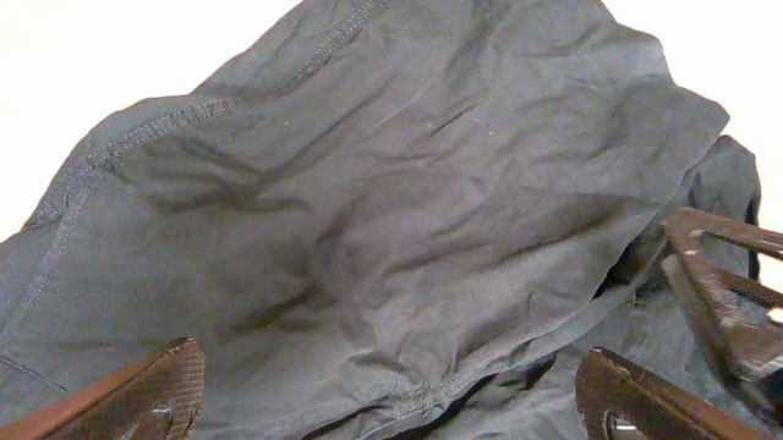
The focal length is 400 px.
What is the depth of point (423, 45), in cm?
27.3
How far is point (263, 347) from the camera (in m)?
0.275
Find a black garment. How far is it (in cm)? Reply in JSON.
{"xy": [362, 214], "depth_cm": 27.8}
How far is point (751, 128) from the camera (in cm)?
32.8
